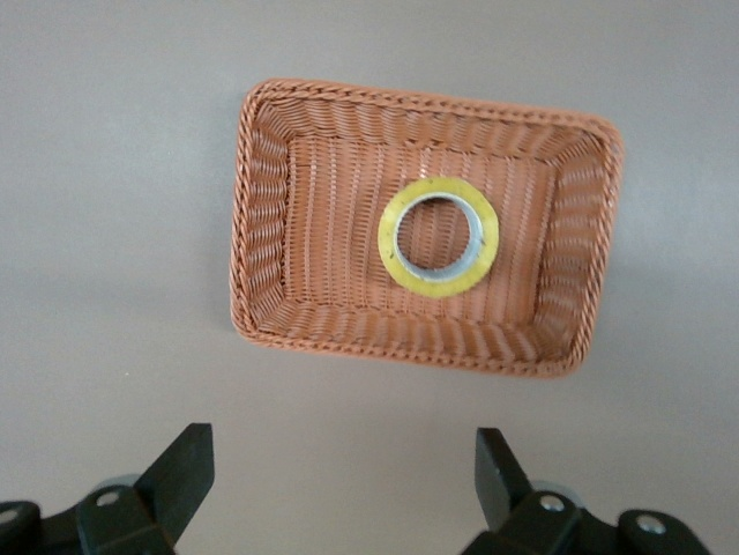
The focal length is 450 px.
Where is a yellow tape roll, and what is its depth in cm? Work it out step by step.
Location: (455, 278)
Edge pixels: (378, 237), (498, 237)
Span in pixels = 498 - 378 = 120 px
Real span: about 11.2 cm
Distance = focal length * real span / span in pixels = 450 * 11.2 / 120 = 42.0 cm
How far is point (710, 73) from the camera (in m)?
0.444
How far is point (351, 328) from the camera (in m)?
0.456
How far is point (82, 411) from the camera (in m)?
0.506
